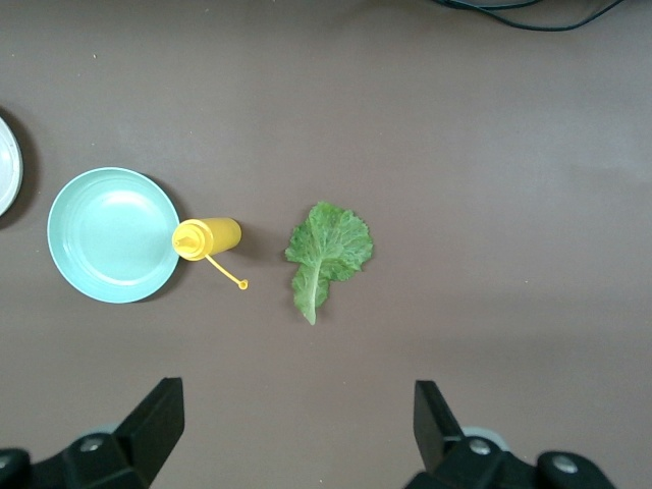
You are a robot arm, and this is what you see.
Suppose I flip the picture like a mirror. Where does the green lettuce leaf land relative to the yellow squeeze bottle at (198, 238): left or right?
Left
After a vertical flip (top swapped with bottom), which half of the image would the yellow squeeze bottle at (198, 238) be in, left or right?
Left
